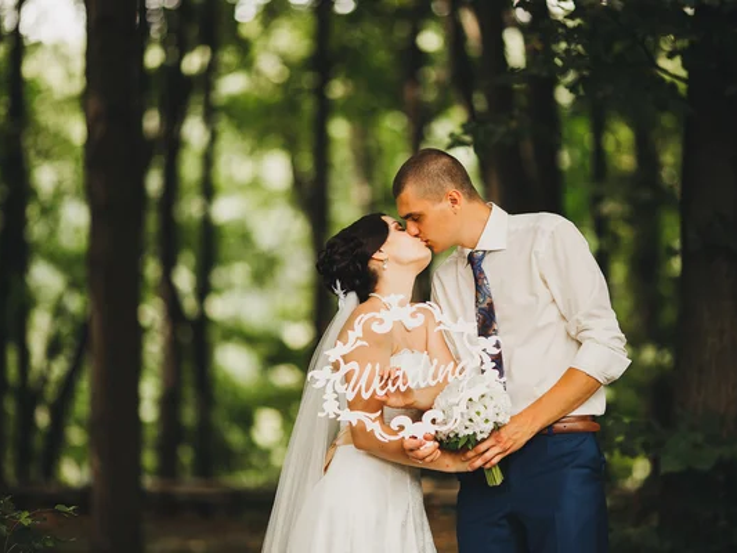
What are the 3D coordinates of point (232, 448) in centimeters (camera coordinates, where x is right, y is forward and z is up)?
(-266, 2479, -338)

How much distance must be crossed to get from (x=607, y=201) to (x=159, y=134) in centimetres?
681

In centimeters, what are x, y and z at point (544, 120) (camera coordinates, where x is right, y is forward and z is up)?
(148, 1066, 131)

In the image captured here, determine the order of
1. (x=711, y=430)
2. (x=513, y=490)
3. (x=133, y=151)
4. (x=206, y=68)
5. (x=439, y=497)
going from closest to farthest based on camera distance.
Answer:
(x=513, y=490), (x=711, y=430), (x=133, y=151), (x=439, y=497), (x=206, y=68)

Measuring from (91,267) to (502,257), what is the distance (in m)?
4.87

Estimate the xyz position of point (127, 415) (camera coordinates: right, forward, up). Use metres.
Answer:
(-1.76, 9.26, -1.02)

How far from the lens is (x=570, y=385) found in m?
4.79

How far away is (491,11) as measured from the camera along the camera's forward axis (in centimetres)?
1027

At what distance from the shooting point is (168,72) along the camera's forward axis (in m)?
16.5

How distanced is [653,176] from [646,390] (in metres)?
7.03

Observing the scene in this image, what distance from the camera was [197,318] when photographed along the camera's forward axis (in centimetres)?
1892

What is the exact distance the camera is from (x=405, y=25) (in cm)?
1787

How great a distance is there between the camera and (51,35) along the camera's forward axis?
16.6 metres

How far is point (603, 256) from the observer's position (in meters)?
14.2

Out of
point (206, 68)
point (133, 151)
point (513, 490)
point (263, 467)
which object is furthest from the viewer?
point (263, 467)

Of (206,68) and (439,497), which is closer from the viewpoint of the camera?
(439,497)

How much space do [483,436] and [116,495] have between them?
516cm

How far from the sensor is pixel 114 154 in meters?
9.09

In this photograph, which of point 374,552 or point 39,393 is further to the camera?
point 39,393

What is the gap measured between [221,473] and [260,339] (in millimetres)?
2692

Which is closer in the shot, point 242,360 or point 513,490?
point 513,490

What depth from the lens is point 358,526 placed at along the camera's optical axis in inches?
200

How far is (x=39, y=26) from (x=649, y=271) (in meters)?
8.42
